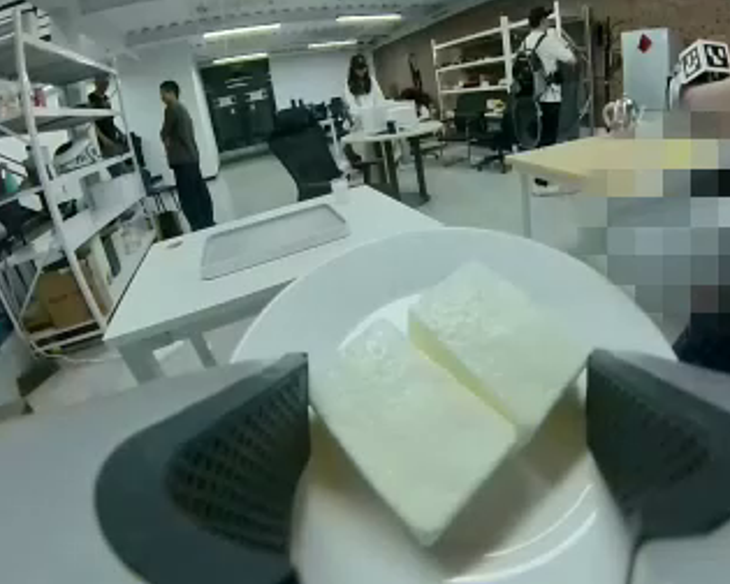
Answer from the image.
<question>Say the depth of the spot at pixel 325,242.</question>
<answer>Approx. 0.77 m</answer>
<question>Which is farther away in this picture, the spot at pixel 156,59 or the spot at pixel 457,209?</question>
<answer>The spot at pixel 156,59</answer>
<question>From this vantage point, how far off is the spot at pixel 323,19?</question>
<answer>Approx. 4.26 m</answer>
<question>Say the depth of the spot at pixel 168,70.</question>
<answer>Approx. 4.57 m</answer>
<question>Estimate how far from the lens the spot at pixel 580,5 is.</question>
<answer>Approx. 2.46 m</answer>
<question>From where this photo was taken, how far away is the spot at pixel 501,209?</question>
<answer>Approx. 2.45 m</answer>
